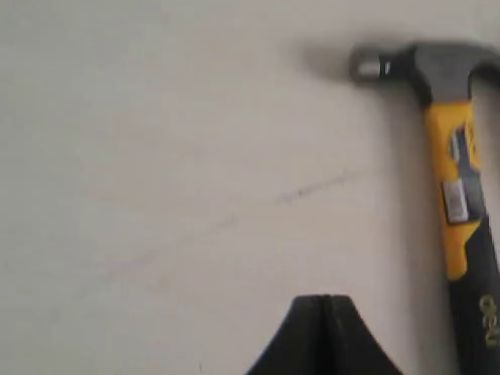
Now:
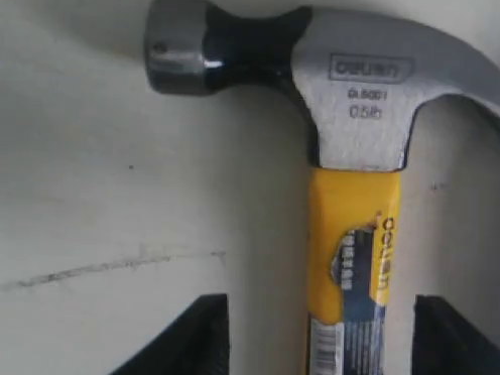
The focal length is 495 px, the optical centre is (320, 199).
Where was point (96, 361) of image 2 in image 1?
[328, 244]
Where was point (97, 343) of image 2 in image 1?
[328, 232]
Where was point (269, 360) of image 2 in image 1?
[420, 234]
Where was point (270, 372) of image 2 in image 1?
[422, 242]
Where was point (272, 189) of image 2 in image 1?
[406, 134]
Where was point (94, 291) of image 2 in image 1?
[326, 201]
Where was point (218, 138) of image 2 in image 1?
[378, 113]
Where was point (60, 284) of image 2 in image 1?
[309, 198]
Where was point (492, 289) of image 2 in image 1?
out of view
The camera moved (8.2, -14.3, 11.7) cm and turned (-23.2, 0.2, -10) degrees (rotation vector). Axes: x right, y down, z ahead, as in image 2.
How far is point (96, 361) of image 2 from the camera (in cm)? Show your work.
Match in image 1: (328, 244)
Lens distortion: small
With the camera's turn undone = (328, 244) rotated by (23.2, -0.2, 10) degrees = (337, 40)
Shift in y = 40 - 361 = -321 px
Pixels from centre = 40 - 199 = -159 px
Depth = (focal length · move down - pixels from centre · move ahead) / shift = (495 · (-14.3) - (-159) · 11.7) / (-321) = (-7078.5 - (-1860.3)) / (-321) = -5218.2 / (-321) = 16.3 cm
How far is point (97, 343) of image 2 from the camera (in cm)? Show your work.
Match in image 1: (328, 232)
Lens distortion: small
With the camera's turn undone = (328, 232) rotated by (23.2, -0.2, 10) degrees = (339, 27)
Shift in y = 27 - 343 = -316 px
Pixels from centre = 27 - 199 = -172 px
Depth = (focal length · move down - pixels from centre · move ahead) / shift = (495 · (-14.3) - (-172) · 11.7) / (-316) = (-7078.5 - (-2012.4)) / (-316) = -5066.1 / (-316) = 16.0 cm
